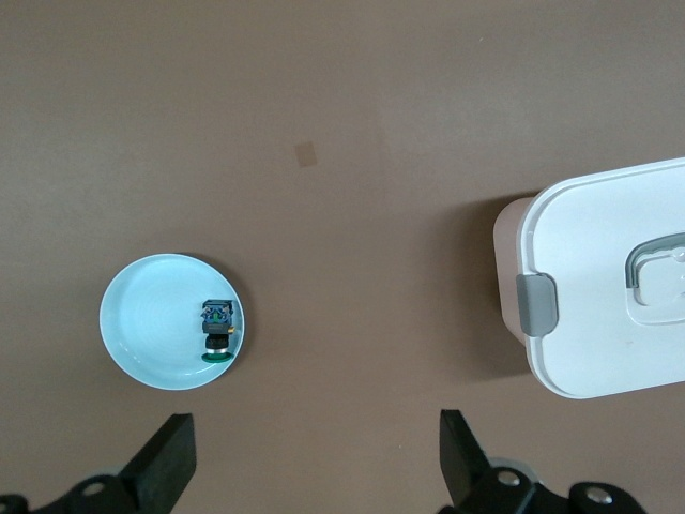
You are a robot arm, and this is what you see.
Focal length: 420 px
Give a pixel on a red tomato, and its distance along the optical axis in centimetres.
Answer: can't see any red tomato
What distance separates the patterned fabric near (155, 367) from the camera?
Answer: patterned fabric not found
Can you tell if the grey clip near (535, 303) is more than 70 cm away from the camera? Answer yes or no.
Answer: no
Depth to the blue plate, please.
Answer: 55.0 cm
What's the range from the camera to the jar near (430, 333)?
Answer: not in the image
